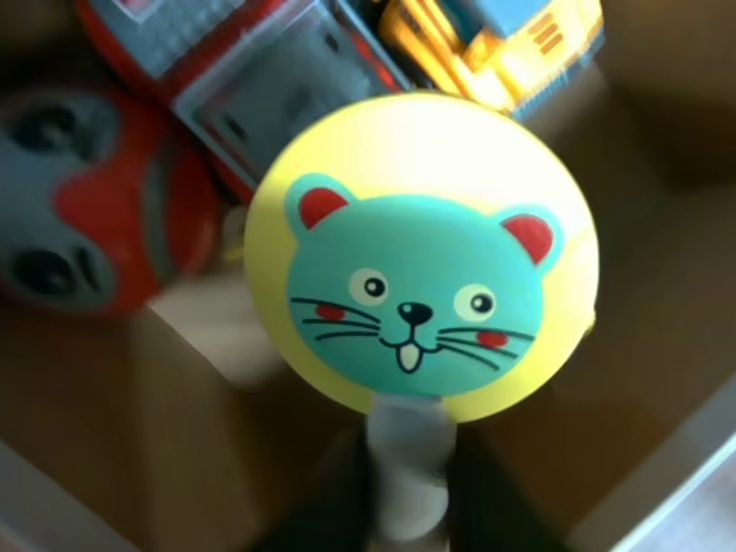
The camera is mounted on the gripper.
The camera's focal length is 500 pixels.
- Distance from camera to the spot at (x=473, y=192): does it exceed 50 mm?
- yes
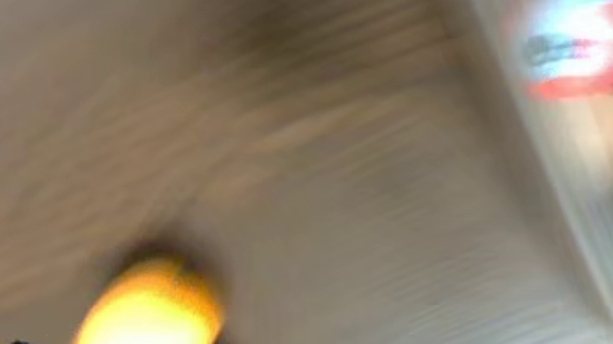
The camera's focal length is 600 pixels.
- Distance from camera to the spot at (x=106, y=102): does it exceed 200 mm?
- yes
